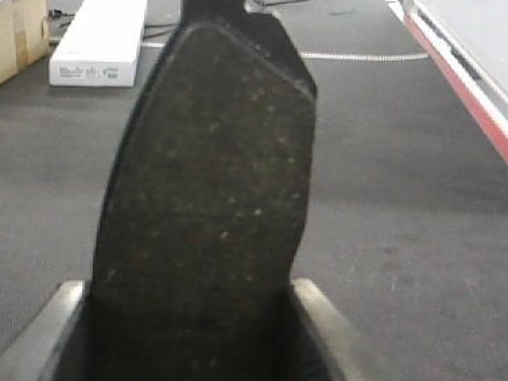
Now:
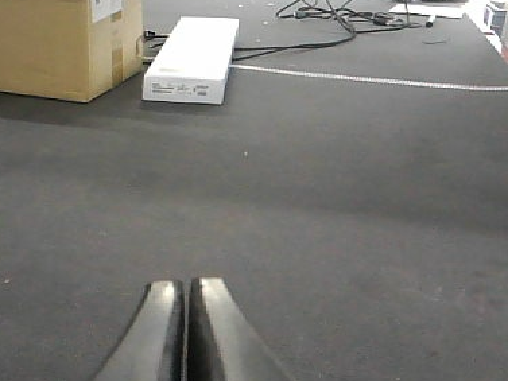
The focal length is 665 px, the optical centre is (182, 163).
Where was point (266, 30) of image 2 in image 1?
[176, 4]
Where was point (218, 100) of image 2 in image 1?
[130, 82]
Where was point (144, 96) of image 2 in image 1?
[52, 81]
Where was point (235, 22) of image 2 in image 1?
out of view
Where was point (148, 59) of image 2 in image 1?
[55, 41]
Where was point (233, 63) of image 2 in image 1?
[144, 42]
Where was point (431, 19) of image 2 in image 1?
out of view
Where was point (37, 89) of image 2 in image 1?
out of view
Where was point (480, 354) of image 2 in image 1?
[394, 334]
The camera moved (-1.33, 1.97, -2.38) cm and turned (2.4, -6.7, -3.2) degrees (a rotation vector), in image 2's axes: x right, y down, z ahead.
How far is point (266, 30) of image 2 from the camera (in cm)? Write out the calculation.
In image 1: (176, 4)
Lens distortion: small
Corrected for the turn = (176, 4) rotated by (-2.4, 6.7, 3.2) degrees = (262, 34)
Disparity in x = 262 − 266 = -4 px, too small to triangulate
Estimated depth ≈ 180.1 cm
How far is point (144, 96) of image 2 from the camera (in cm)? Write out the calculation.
In image 1: (52, 81)
Lens distortion: small
Corrected for the turn = (52, 81) rotated by (-2.4, 6.7, 3.2) degrees = (136, 105)
Disparity in y = 105 − 96 = 9 px, too small to triangulate
Estimated depth ≈ 116.0 cm
